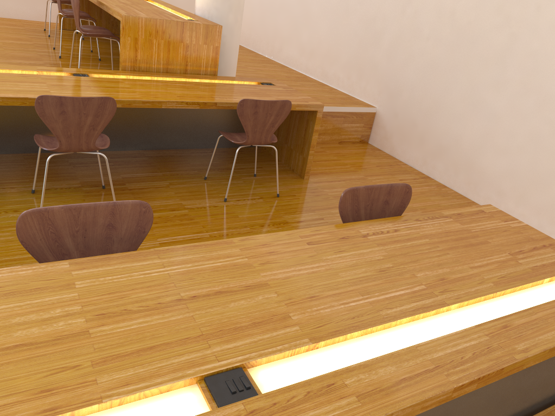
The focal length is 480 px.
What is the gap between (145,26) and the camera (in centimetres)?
344

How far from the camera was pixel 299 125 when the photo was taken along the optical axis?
377 cm

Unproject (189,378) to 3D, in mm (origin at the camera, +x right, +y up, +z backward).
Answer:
(-187, -362, -1023)

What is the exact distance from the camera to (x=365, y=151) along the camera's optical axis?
4.71 metres

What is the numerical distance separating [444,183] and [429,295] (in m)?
2.98

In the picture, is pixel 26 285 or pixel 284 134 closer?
pixel 26 285

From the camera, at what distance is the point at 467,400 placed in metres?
1.23

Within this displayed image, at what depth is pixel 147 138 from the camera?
3.77 metres

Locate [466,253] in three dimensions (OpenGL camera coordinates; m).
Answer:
(0.69, -0.16, -1.76)

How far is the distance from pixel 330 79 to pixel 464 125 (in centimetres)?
193

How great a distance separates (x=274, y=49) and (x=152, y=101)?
3.91 metres

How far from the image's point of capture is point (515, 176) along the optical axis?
3.64 metres

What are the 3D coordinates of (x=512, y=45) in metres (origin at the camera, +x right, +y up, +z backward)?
(1.74, 1.20, -3.57)

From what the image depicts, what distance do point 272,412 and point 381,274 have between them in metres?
0.68

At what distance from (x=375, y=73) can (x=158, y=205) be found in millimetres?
2853

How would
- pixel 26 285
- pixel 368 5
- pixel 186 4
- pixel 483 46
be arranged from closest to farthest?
1. pixel 26 285
2. pixel 483 46
3. pixel 368 5
4. pixel 186 4

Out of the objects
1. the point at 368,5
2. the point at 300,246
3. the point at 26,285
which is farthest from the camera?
the point at 368,5

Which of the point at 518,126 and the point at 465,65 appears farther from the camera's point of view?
the point at 465,65

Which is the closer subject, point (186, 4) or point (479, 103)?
point (479, 103)

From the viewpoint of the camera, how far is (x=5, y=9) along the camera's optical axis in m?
6.01

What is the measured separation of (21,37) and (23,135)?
2456mm

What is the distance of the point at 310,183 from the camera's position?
3744 mm

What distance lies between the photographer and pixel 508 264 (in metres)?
1.73
